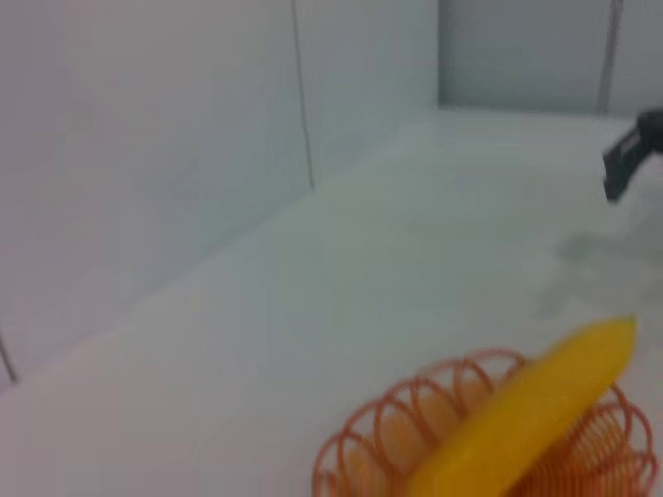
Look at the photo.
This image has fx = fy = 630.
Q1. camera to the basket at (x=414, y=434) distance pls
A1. 34.7 cm

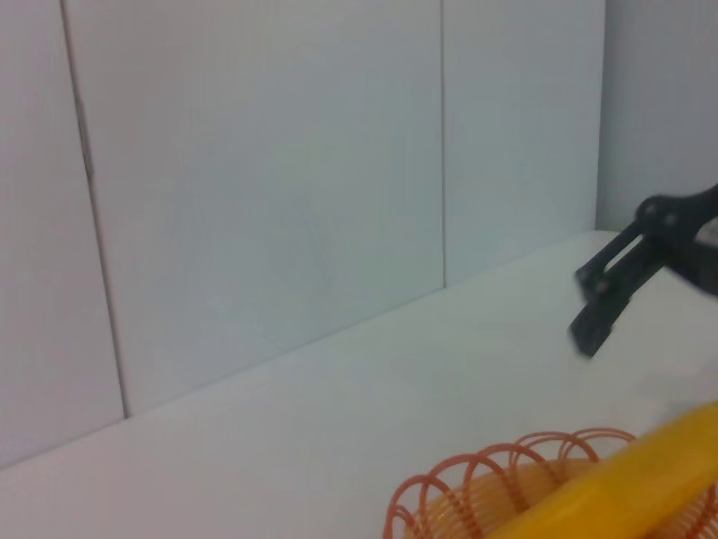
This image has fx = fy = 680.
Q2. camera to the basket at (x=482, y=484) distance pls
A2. 34.8 cm

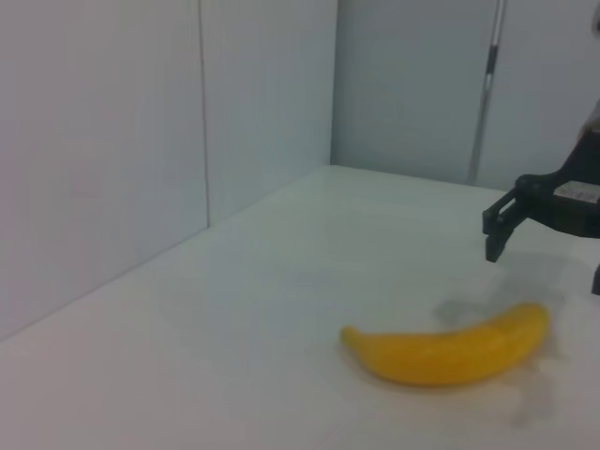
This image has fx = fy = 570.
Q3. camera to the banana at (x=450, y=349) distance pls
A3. 43.3 cm

